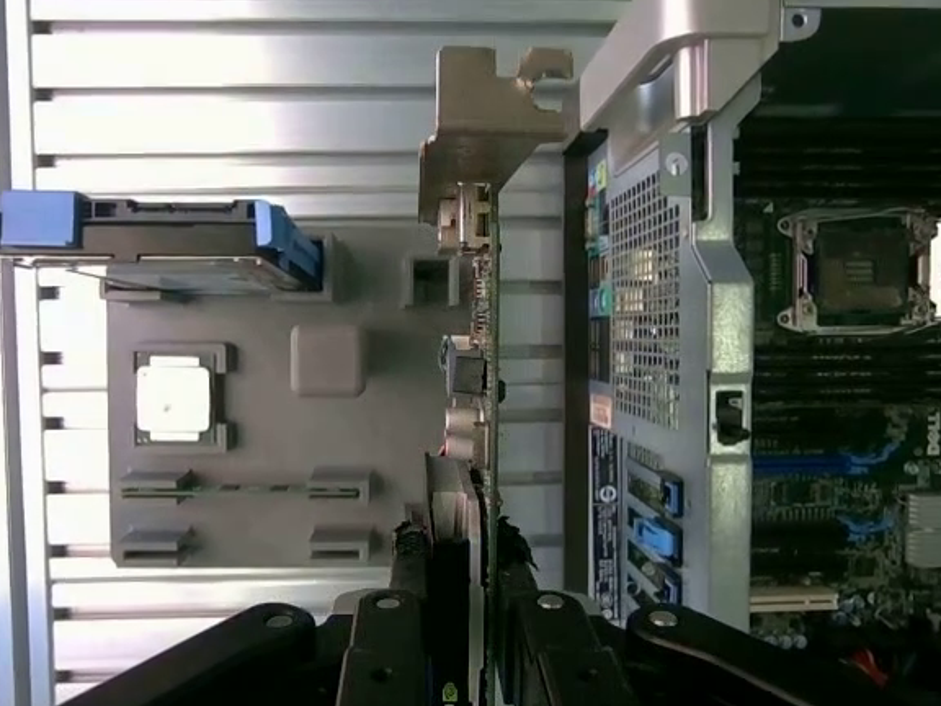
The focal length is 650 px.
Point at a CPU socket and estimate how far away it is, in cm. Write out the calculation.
Location: (861, 260)
Edges: (793, 271), (928, 271)
Size in the image = 928 − 793 = 135 px
True size ≈ 8.2 cm
Distance from the camera = focal length × true size ÷ size in the image = 650 × 8.2 ÷ 135 = 39.5 cm
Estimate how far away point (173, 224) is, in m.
0.239
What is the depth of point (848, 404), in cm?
38.7
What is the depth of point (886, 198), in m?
0.383
